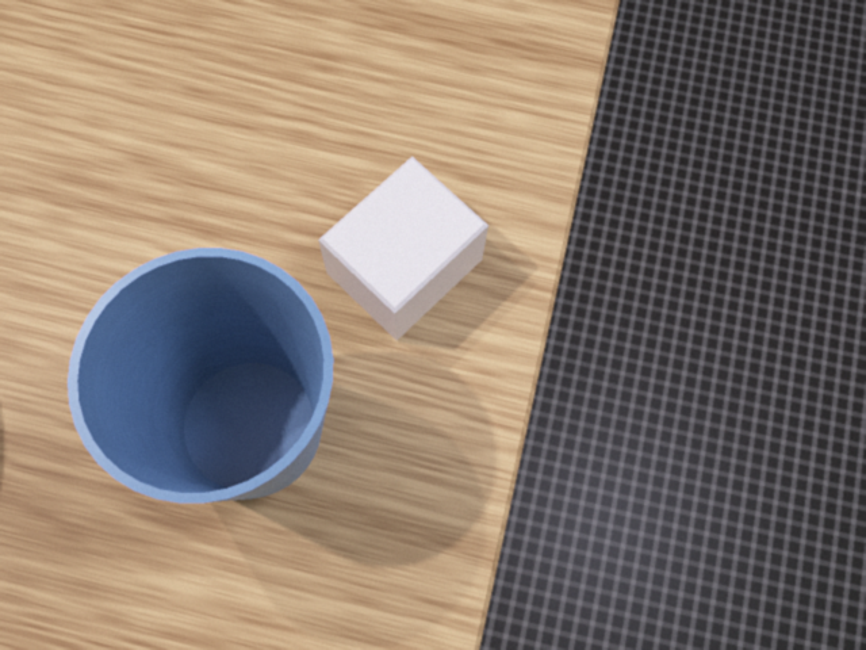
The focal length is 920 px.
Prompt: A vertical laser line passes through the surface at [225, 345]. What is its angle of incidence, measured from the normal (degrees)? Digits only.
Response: 82

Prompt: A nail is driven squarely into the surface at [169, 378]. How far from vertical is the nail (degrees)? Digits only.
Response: 82

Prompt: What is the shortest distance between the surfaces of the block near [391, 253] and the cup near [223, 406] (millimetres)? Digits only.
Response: 33

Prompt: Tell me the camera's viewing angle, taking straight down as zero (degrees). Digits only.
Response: 18

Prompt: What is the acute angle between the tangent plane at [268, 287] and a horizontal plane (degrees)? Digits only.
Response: 82

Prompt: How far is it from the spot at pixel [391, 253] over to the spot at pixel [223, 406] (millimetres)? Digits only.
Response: 93

